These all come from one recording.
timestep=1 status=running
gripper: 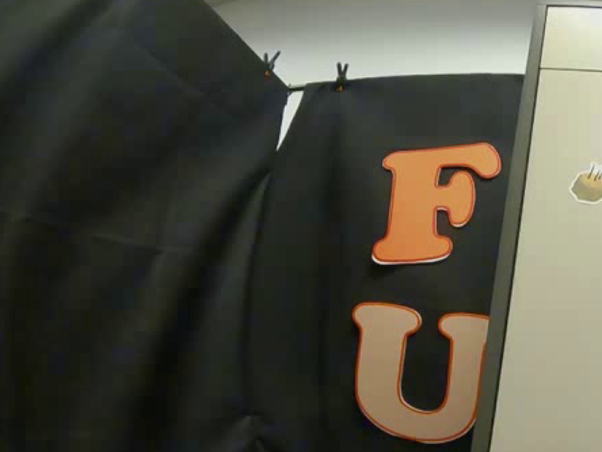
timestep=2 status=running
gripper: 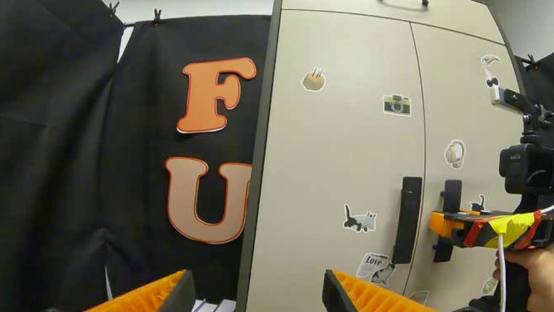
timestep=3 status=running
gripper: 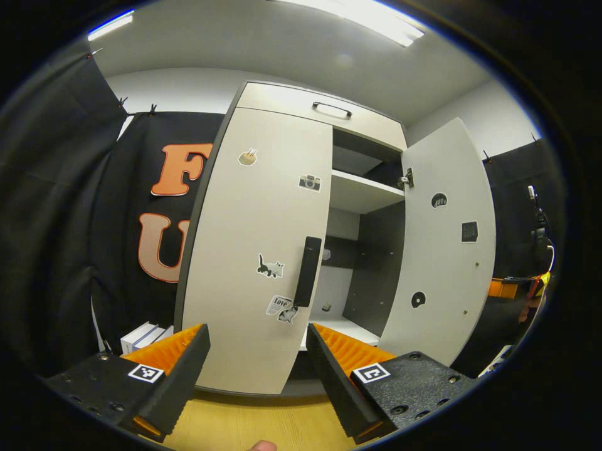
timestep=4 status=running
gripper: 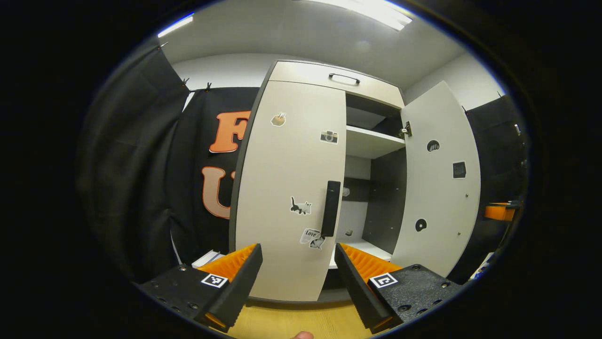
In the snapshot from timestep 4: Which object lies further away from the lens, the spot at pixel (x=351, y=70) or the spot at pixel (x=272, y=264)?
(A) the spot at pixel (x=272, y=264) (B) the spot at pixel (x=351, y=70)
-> B
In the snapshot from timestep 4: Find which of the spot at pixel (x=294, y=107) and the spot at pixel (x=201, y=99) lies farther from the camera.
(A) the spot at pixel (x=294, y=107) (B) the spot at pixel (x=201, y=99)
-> B
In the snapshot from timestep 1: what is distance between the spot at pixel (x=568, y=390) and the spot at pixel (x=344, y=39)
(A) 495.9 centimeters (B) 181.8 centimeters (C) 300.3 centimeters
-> B
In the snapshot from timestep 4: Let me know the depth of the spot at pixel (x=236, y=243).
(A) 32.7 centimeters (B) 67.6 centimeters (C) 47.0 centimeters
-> A
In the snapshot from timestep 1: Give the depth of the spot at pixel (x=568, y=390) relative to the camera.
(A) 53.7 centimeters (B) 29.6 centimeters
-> B
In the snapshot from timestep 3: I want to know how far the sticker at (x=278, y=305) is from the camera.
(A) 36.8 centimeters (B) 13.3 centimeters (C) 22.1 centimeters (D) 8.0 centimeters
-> A
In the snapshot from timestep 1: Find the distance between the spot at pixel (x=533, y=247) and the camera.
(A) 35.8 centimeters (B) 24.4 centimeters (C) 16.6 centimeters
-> A
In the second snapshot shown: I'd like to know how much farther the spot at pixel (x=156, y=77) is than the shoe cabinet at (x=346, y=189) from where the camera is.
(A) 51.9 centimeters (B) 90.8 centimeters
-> A
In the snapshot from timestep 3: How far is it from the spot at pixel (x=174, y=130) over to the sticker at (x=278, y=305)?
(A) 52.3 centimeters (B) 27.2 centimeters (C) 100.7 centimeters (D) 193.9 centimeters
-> C
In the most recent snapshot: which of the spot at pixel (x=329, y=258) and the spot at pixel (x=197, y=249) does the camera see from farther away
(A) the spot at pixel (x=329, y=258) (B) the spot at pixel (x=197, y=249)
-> B
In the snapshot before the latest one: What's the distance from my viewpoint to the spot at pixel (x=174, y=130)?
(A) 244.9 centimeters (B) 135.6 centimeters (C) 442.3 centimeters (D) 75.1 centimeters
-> D
